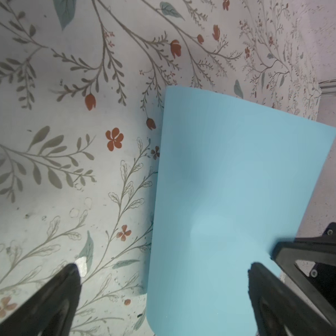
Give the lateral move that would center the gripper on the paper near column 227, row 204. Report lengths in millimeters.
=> About 44 millimeters right.
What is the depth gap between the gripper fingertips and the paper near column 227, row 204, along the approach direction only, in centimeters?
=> It's 4 centimeters.
